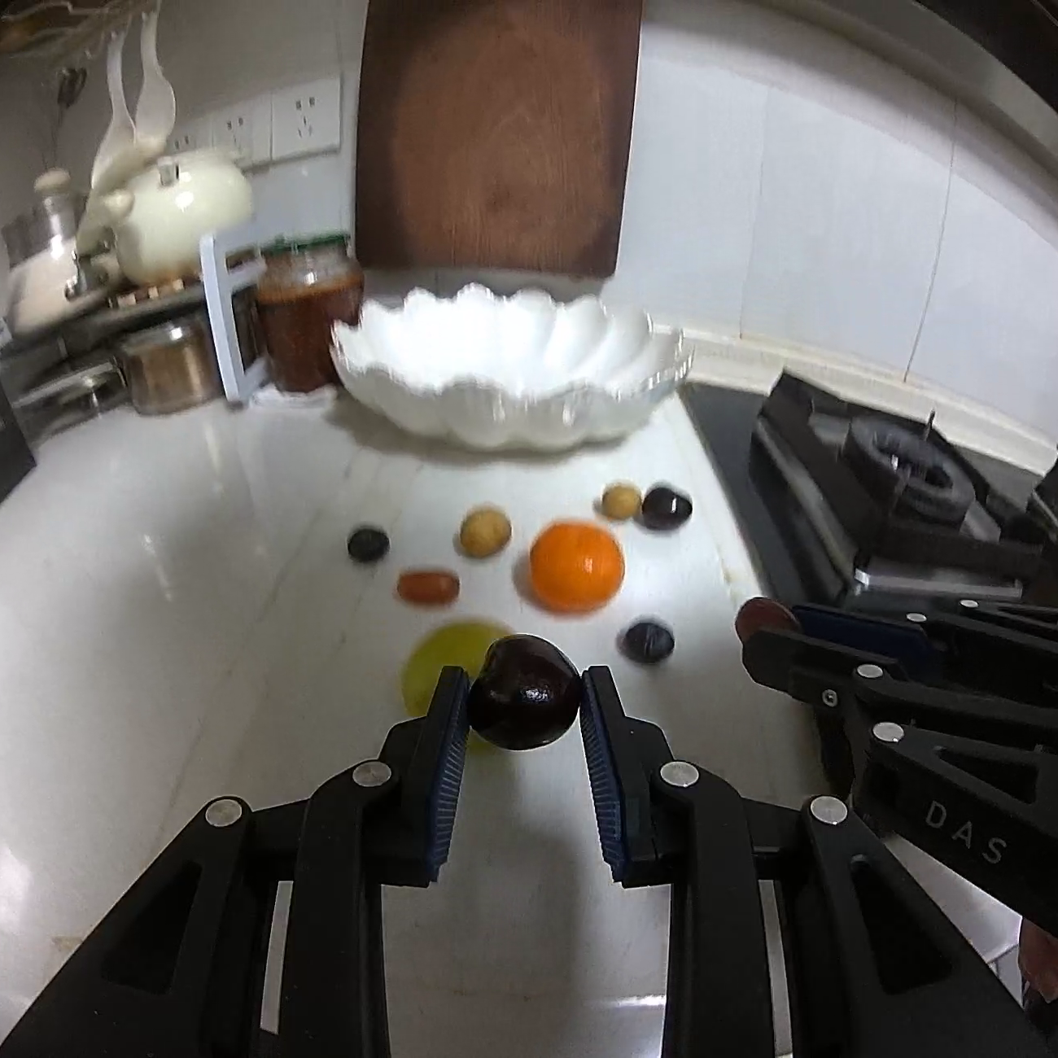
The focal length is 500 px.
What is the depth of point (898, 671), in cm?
9.9
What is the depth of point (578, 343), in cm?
46.5
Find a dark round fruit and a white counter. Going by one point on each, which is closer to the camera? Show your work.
Dark round fruit: pixel (526, 692), depth ≈ 11.3 cm
White counter: pixel (124, 611), depth ≈ 21.3 cm
Compare the depths: 11.3 < 21.3
Closer: dark round fruit
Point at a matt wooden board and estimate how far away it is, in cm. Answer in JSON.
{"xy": [498, 131], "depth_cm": 34.6}
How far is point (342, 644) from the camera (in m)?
0.21
